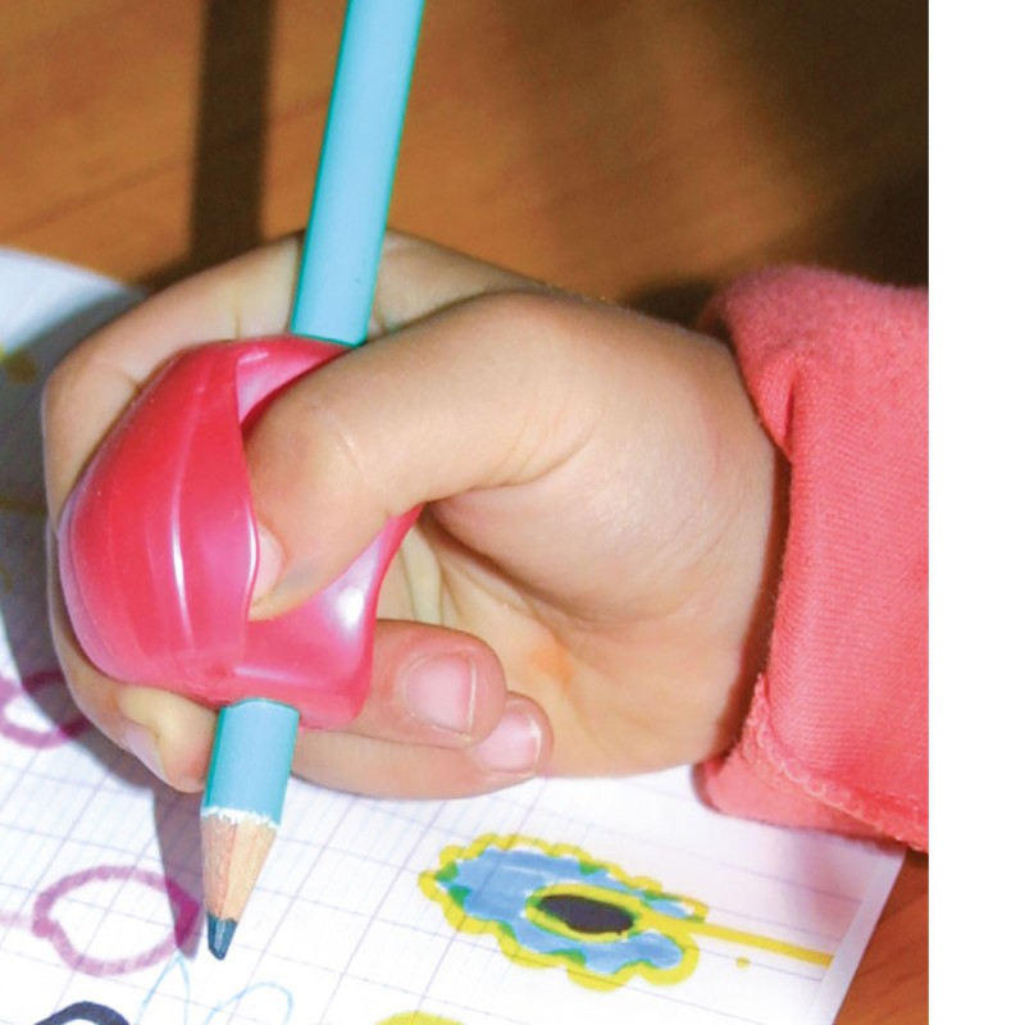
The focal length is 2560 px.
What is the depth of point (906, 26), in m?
0.352
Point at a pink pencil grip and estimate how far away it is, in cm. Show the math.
Pixel: (205, 549)
Opposite edges: (155, 379), (305, 725)
Size in the image = sqrt((305 - 155)^2 + (725 - 379)^2) = 377 px
Physical size ≈ 3.6 cm
Distance = focal length * physical size / size in the image = 2560 * 3.6 / 377 = 24.4 cm
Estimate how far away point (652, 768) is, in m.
0.294
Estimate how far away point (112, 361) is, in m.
0.284
